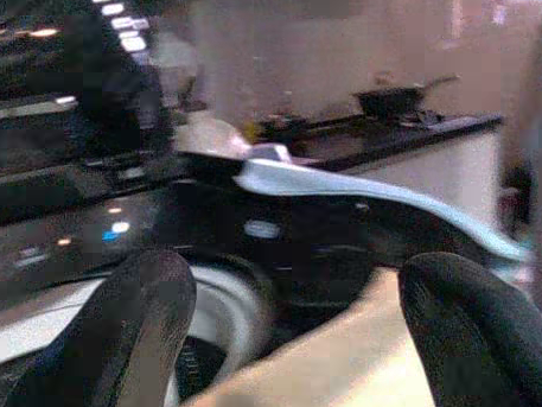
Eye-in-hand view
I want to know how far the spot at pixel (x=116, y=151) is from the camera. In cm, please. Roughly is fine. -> 58 cm
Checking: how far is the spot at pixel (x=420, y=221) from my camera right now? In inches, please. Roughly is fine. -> 15 in
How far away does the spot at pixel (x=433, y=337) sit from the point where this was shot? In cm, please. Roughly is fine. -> 9 cm
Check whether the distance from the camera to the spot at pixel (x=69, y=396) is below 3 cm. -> No
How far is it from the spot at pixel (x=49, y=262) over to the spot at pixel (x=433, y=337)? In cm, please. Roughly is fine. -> 55 cm
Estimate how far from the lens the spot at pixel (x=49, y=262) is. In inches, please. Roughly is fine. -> 22 in
